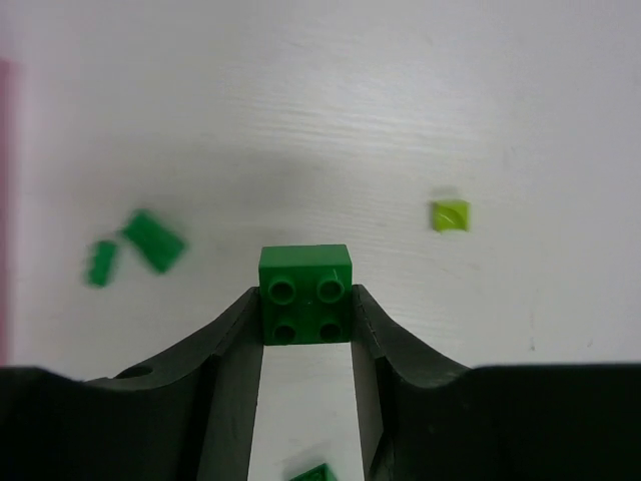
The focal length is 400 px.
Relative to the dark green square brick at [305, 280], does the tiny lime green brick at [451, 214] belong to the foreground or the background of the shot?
the background

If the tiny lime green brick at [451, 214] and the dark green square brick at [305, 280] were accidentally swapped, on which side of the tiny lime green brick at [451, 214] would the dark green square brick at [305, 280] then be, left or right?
right

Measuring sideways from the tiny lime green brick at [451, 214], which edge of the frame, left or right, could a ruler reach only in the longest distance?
left

